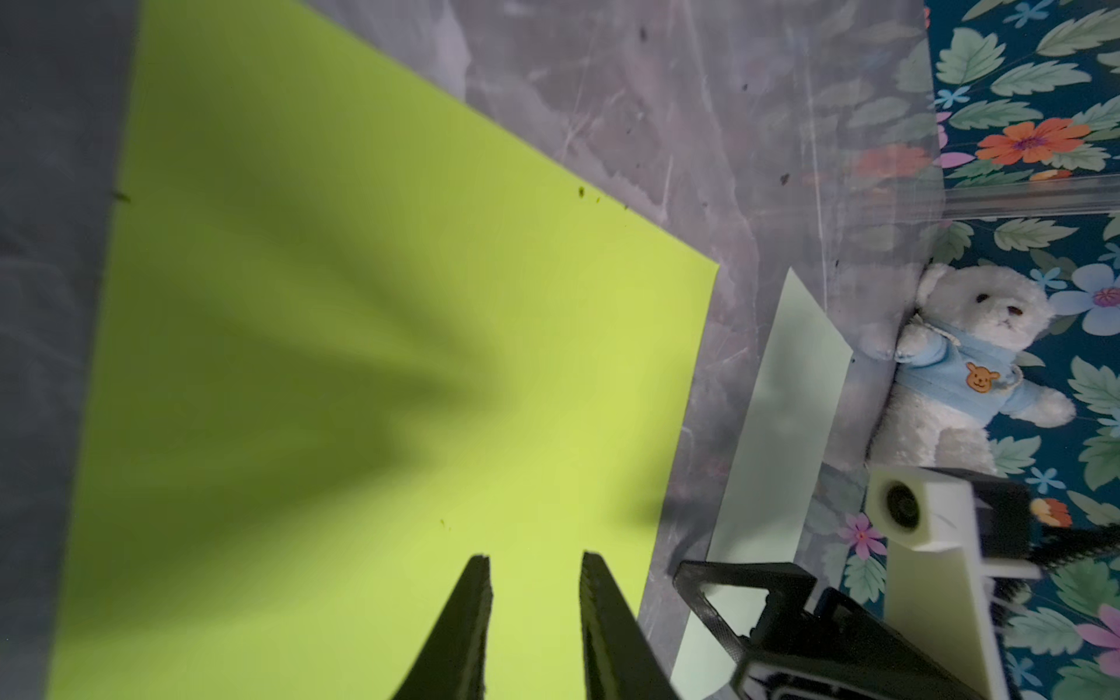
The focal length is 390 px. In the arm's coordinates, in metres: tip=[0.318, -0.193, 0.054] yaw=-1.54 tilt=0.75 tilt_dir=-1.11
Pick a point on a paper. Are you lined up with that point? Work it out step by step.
Paper: at (398, 333)
Spot straight below the gripper: (457, 499)
Offset right in the picture ≈ -0.016 m
Offset up in the picture ≈ 0.053 m
Picture right, in the arm's axes = (cos(yaw), sin(yaw)) = (cos(-1.54), sin(-1.54)) = (0.031, -1.000)
Picture up, in the arm's axes = (-sin(yaw), cos(yaw)) = (1.000, 0.031)
Move = offset right × picture right + offset up × picture up = -0.016 × (0.031, -1.000) + 0.053 × (1.000, 0.031) = (0.053, 0.018) m
Goal = tip + move = (0.318, -0.193) + (0.053, 0.018) = (0.371, -0.175) m
Distance to move = √(0.053² + 0.018²) = 0.056 m
Lined up (within 0.02 m)? 0.056 ≥ 0.02, so no
